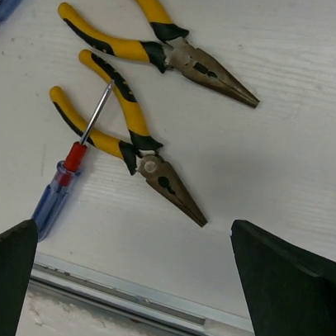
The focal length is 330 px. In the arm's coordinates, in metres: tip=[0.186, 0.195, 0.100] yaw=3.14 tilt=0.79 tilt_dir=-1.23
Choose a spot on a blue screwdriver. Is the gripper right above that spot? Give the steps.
Blue screwdriver: at (57, 201)
Where the gripper would land: (176, 195)
Offset right in the image ≈ -0.099 m
Offset up in the image ≈ -0.009 m
Image right, in the arm's axes = (cos(yaw), sin(yaw)) = (cos(3.14), sin(3.14)) = (-1.000, 0.002)
Image up, in the arm's axes = (-sin(yaw), cos(yaw)) = (-0.002, -1.000)
Move = offset right × image right + offset up × image up = -0.099 × (-1.000, 0.002) + (-0.009) × (-0.002, -1.000) = (0.099, 0.009) m
Goal = tip + move = (0.186, 0.195) + (0.099, 0.009) = (0.285, 0.204) m
Distance to move = √(0.099² + 0.009²) = 0.099 m
Lined up (within 0.02 m)? 0.099 ≥ 0.02, so no
